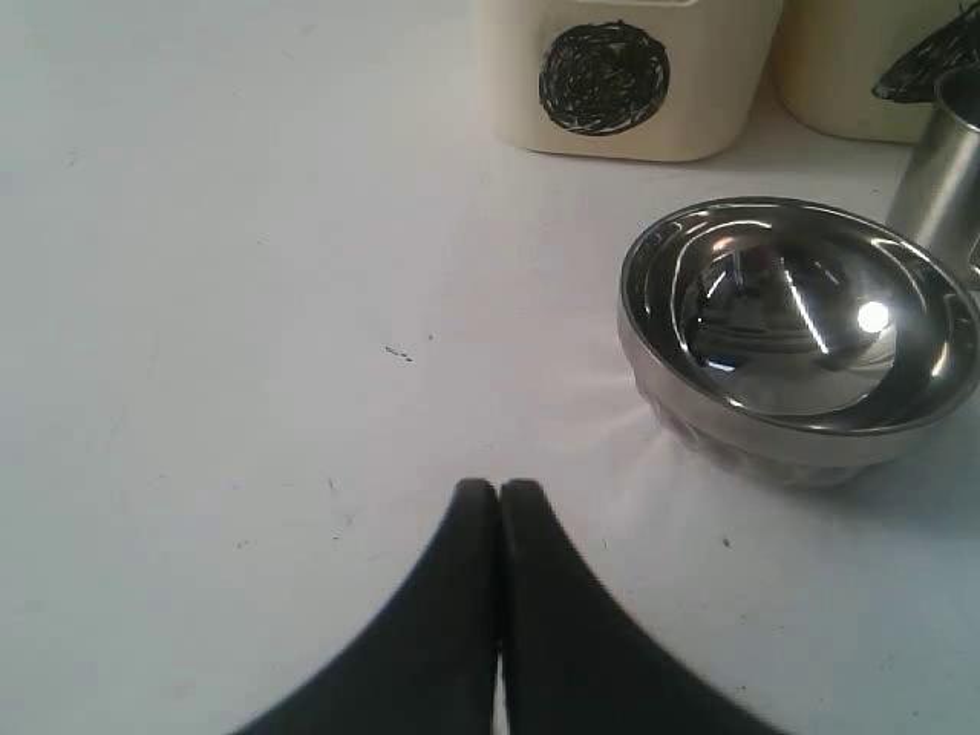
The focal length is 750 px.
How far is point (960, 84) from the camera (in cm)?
35.3
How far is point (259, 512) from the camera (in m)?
0.271
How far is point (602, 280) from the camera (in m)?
0.360
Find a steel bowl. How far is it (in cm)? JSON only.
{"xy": [798, 337], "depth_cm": 27.5}
